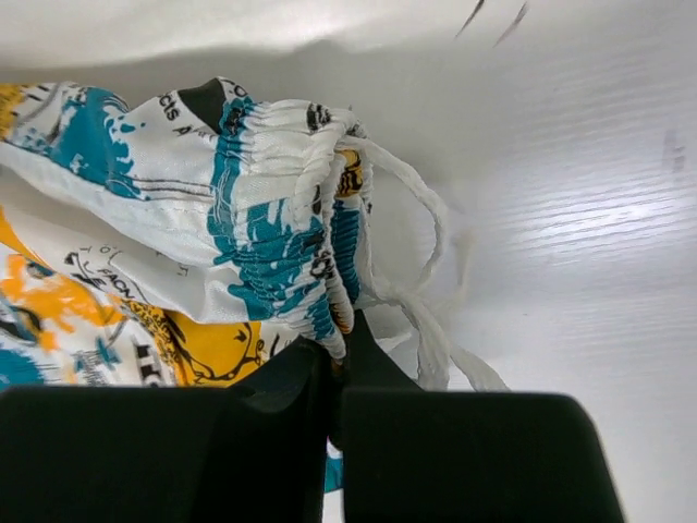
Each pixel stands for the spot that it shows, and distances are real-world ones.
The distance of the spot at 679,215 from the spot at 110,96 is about 20.5 cm.
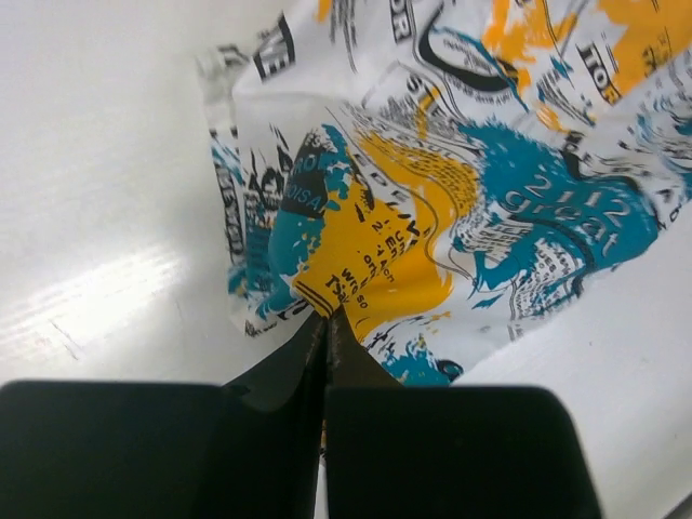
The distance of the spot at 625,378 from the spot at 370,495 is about 36.0 cm.
